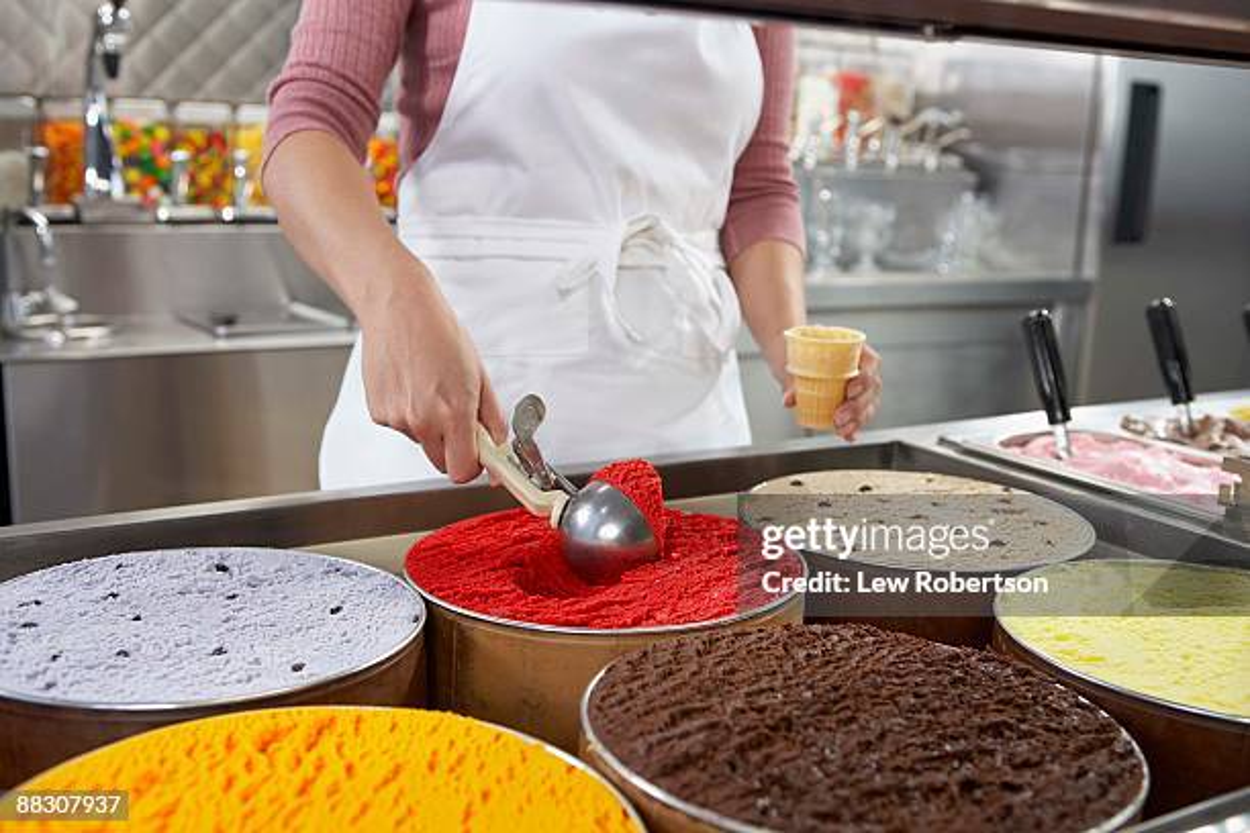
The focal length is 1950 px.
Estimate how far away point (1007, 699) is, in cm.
118.6
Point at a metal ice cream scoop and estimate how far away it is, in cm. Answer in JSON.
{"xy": [568, 507], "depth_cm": 131.3}
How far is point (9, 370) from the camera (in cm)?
220.9
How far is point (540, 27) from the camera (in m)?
1.615
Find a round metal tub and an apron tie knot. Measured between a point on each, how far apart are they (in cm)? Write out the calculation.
Round metal tub: pixel (544, 662), depth ≈ 121.7 cm
Apron tie knot: pixel (681, 284), depth ≈ 168.0 cm
Gap in the image plane ≈ 28.5 cm
Depth gap = 168.0 - 121.7 = 46.3 cm
Straight-line distance = sqrt(gap in the image plane^2 + depth gap^2) = sqrt(28.5^2 + 46.3^2) = 54.4 cm
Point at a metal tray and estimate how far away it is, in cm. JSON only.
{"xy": [1093, 480], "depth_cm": 157.4}
